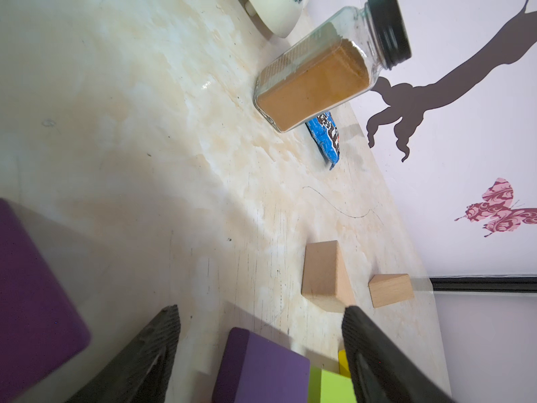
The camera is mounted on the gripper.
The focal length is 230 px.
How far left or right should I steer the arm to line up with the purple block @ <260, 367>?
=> Right by 2 mm.
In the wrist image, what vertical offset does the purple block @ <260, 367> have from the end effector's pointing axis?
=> Down by 37 mm.
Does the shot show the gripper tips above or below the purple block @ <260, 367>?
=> Above.
